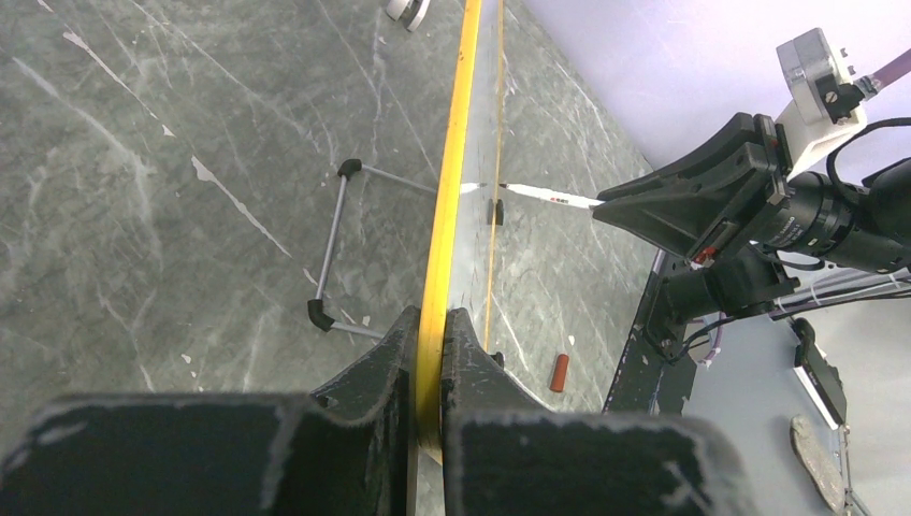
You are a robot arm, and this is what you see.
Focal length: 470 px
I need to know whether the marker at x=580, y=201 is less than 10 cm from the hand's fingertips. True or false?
False
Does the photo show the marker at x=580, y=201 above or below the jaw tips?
Above
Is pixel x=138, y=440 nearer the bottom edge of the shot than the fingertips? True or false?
True
